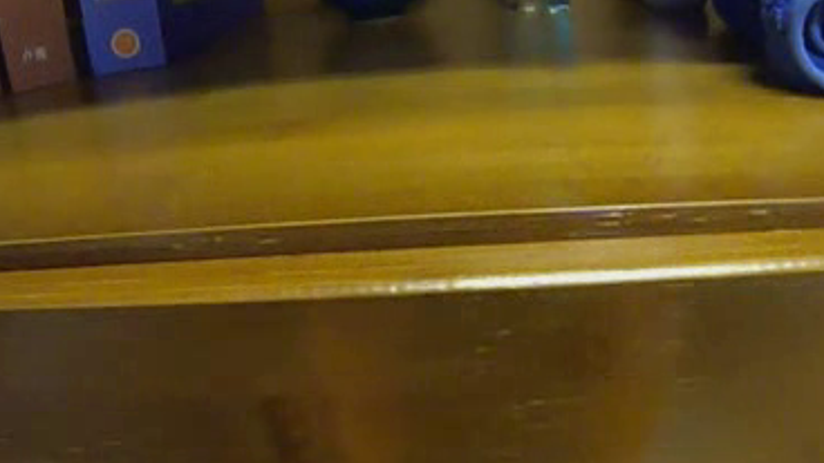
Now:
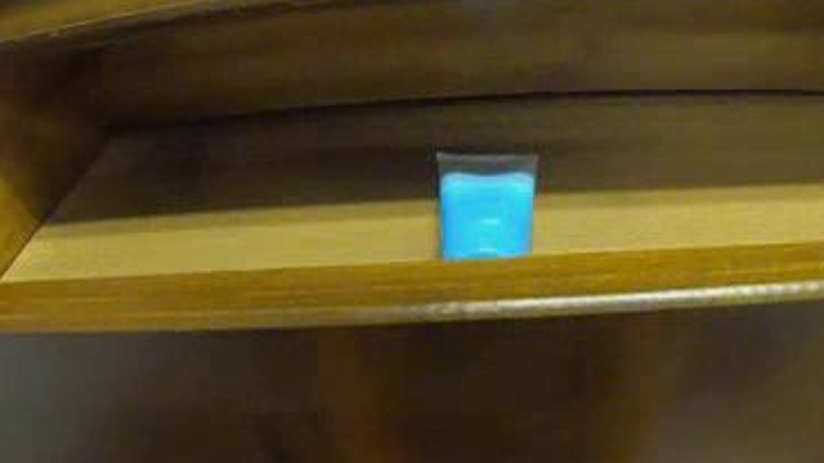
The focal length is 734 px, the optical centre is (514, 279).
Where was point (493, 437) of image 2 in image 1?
moved
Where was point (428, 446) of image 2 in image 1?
moved
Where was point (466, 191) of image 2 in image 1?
out of view
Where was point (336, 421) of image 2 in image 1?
moved
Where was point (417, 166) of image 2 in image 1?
hidden
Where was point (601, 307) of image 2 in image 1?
moved
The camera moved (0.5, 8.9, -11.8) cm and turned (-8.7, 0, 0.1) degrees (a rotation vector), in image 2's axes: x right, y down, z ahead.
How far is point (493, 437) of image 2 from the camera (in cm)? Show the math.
Same point in image 1: it moved, so can't triangulate
Depth ~ 12.3 cm
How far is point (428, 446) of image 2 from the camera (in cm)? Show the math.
Same point in image 1: it moved, so can't triangulate
Depth ~ 12.4 cm
